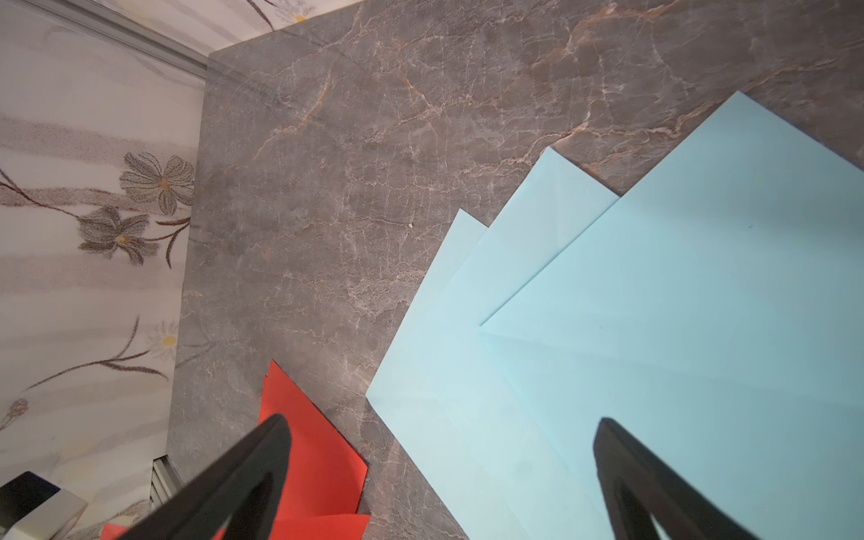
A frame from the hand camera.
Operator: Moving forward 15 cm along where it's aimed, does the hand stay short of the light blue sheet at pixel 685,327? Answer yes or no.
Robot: No
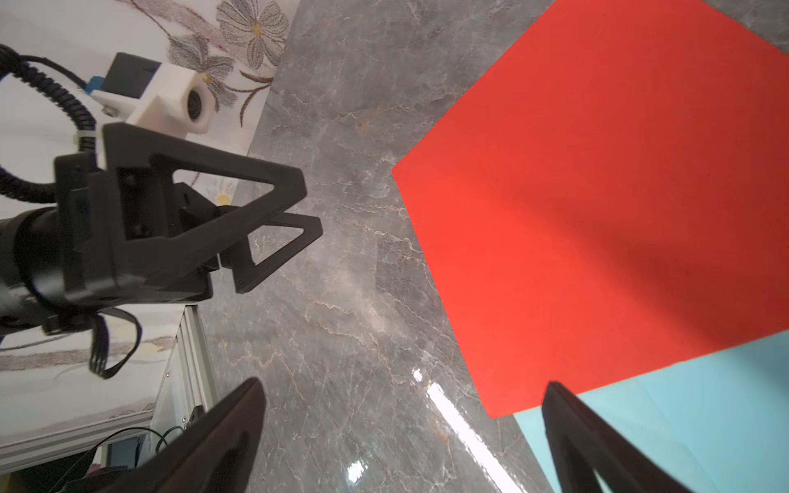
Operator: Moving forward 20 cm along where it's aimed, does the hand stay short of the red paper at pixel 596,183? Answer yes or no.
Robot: No
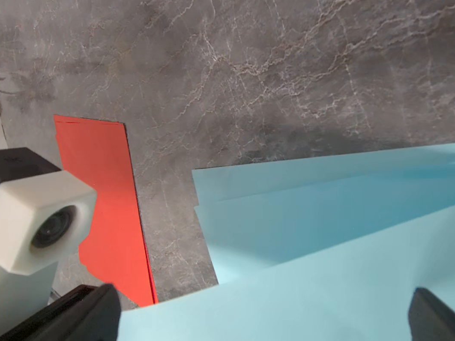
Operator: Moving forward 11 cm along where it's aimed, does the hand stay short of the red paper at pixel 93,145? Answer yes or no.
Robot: Yes
